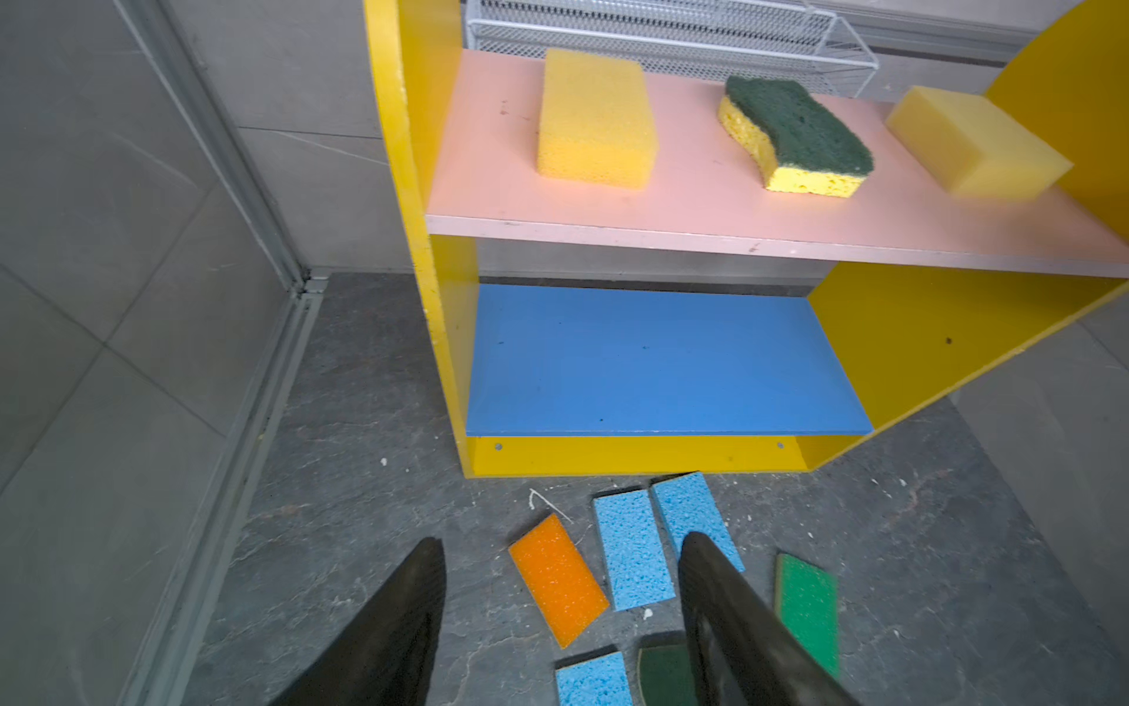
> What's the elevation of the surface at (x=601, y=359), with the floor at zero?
145 mm
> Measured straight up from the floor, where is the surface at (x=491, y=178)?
409 mm
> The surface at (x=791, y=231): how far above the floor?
406 mm
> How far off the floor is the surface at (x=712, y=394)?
144 mm
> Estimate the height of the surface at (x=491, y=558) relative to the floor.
0 mm
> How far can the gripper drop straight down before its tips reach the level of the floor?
443 mm
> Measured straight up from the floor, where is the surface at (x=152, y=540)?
0 mm
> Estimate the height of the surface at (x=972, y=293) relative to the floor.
312 mm
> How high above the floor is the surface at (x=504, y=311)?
145 mm
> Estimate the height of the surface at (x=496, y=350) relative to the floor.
145 mm
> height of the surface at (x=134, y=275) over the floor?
189 mm
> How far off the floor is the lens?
548 mm
